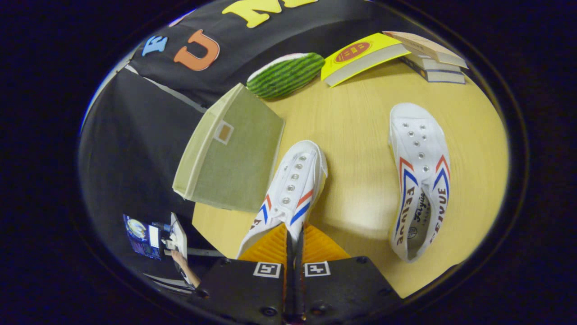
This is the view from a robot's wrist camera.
the striped green watermelon-slice toy @ x=286, y=74 camera range = 35.6 centimetres
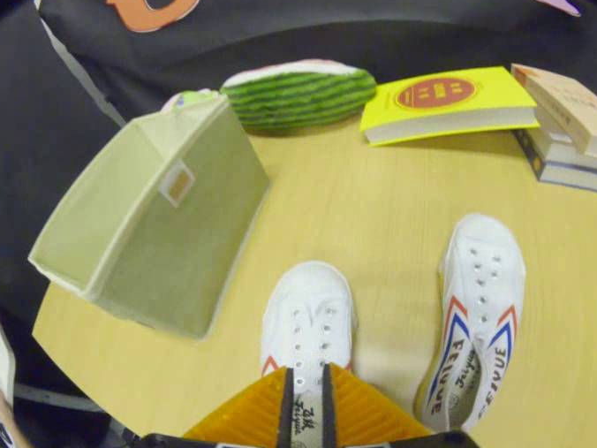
the red round emblem @ x=444, y=97 camera range = 35.0 centimetres
